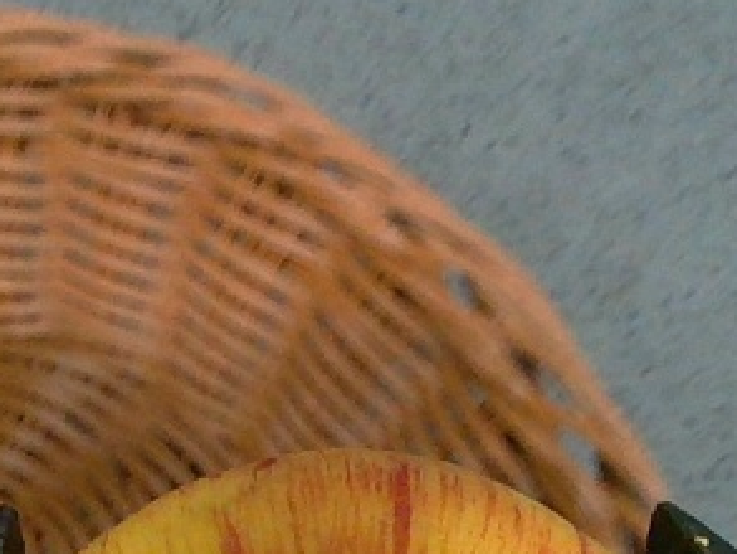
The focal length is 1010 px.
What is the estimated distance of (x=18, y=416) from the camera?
7.21 inches

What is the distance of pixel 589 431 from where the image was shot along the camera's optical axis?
0.15m

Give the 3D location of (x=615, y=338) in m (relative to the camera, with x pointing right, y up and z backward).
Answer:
(0.056, -0.014, -0.241)

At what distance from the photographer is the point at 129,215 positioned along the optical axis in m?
0.17

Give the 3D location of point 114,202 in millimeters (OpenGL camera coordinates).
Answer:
(-45, 13, -172)

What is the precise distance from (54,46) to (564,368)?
0.10 m

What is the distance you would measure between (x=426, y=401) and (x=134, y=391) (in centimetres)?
6.2

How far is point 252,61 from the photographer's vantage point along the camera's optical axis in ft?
0.85

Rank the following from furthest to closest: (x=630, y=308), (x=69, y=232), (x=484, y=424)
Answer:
(x=630, y=308)
(x=69, y=232)
(x=484, y=424)

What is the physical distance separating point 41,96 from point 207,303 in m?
0.05

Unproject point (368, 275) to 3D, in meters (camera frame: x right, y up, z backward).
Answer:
(0.000, 0.000, -0.163)

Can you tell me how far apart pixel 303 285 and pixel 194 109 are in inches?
1.34

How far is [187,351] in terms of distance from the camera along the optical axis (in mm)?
185

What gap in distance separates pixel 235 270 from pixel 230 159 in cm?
2.0

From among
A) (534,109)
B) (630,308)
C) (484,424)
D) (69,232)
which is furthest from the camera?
(534,109)

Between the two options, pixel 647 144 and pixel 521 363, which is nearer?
pixel 521 363

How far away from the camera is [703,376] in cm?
24.2

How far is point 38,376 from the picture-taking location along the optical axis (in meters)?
0.19

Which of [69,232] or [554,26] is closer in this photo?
[69,232]

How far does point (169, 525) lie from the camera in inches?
3.00

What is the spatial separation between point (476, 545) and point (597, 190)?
0.20 m

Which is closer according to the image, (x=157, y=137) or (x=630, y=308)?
(x=157, y=137)

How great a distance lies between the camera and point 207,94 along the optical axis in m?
0.16
